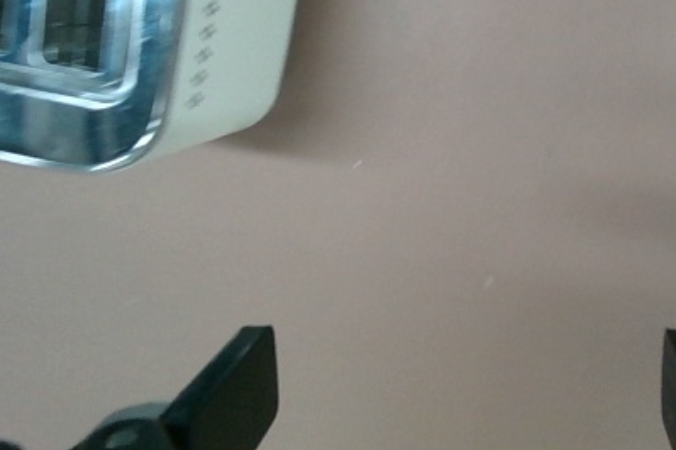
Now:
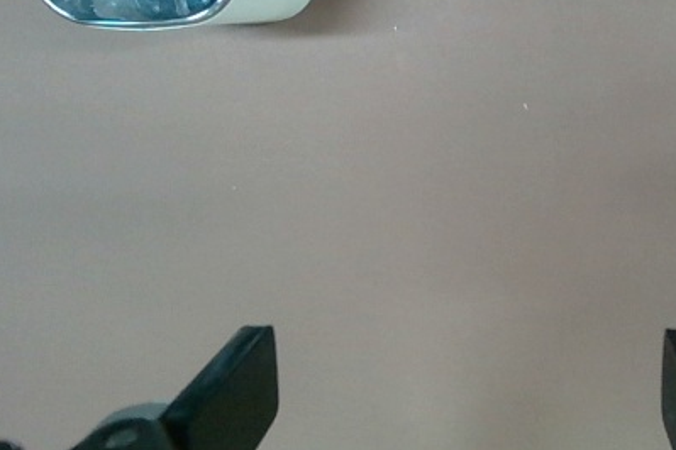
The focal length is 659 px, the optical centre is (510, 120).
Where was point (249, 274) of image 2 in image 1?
[136, 401]
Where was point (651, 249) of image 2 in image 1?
out of view
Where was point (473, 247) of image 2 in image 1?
[402, 422]
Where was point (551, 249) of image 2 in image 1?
[490, 441]
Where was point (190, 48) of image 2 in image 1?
hidden
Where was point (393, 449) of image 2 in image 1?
out of view
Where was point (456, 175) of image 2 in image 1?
[398, 338]
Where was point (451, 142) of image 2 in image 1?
[399, 302]
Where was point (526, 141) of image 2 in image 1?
[485, 317]
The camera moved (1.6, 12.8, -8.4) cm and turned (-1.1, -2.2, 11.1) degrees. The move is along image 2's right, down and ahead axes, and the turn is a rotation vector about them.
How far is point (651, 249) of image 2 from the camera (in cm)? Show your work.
In image 1: out of view, so can't triangulate
Depth by eye ≈ 62.3 cm
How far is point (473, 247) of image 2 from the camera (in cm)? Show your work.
In image 1: (402, 422)
Lens distortion: small
With the camera's turn undone = (402, 422) rotated by (1.1, 2.2, -11.1) degrees = (487, 418)
Shift in y = 418 - 247 = 171 px
Pixels from centre = 418 - 120 = 298 px
Depth = (focal length × move down - pixels from centre × move ahead) / shift = (659 × 12.8 - 298 × (-8.4)) / 171 = (8435.2 - (-2503.2)) / 171 = 10938.4 / 171 = 64.0 cm
